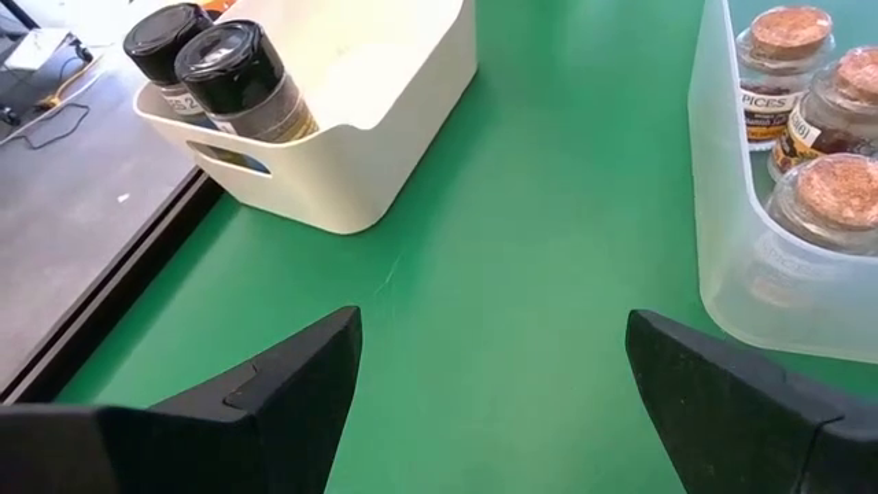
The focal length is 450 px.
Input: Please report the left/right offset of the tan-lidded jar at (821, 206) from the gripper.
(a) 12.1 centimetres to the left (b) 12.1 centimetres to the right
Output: (b) 12.1 centimetres to the right
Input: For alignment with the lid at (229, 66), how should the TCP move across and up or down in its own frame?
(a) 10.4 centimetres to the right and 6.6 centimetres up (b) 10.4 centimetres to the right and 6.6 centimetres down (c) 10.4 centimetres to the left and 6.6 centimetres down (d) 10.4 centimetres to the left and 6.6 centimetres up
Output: (d) 10.4 centimetres to the left and 6.6 centimetres up
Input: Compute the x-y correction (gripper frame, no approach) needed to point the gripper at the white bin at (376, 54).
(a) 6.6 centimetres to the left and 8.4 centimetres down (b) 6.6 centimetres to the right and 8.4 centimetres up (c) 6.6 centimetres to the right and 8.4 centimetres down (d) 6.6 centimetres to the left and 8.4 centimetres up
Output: (d) 6.6 centimetres to the left and 8.4 centimetres up
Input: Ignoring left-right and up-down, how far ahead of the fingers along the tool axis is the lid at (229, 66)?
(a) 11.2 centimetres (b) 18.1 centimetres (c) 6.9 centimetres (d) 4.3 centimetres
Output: (a) 11.2 centimetres
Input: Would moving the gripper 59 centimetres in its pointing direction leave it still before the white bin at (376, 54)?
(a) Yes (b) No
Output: (b) No
